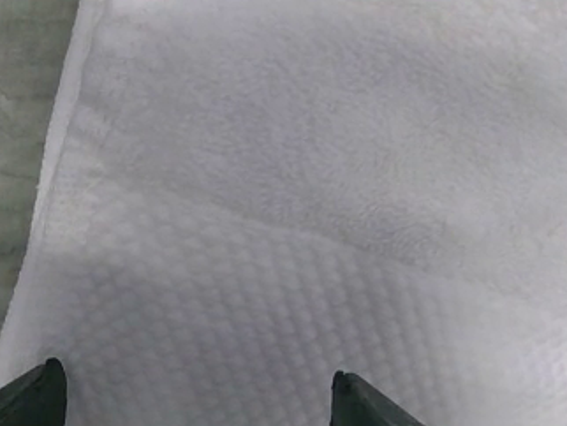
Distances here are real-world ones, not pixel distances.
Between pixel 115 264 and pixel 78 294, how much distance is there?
0.034 ft

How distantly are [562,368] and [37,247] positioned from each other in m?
0.129

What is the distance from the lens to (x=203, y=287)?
145 millimetres

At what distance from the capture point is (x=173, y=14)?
0.429 ft

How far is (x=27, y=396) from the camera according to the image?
0.387 ft

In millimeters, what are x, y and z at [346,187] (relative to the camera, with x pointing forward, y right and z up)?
(148, 13, 5)

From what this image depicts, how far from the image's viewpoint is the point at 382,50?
143 millimetres

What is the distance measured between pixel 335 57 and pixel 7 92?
0.214 feet

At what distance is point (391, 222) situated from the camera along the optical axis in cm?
15.3

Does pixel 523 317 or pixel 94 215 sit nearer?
pixel 94 215

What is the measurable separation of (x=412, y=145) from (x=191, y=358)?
66 millimetres

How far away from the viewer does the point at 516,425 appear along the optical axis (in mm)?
175

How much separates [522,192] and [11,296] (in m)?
0.115

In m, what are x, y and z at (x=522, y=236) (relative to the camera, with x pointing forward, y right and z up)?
(0.161, 0.053, -0.006)

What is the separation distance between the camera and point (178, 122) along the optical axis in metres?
0.136

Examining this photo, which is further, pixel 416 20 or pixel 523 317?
pixel 523 317

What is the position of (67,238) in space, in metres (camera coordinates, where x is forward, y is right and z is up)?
(0.137, -0.044, -0.005)

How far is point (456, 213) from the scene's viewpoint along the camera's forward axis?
155mm

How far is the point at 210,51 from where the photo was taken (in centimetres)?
13.4

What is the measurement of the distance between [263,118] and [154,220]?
30 millimetres
